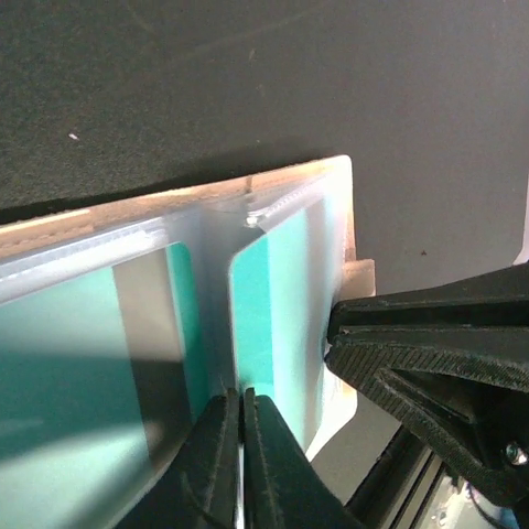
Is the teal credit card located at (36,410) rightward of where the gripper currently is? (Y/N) N
